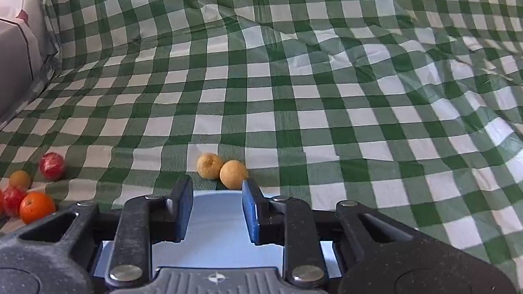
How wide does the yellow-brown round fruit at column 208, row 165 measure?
About 2.5 cm across.

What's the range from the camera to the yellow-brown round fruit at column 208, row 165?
Depth: 29.6 cm.

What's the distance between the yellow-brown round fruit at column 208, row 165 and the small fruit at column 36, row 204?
Approximately 17.5 cm.

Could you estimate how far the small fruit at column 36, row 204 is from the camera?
That's 25.0 cm.

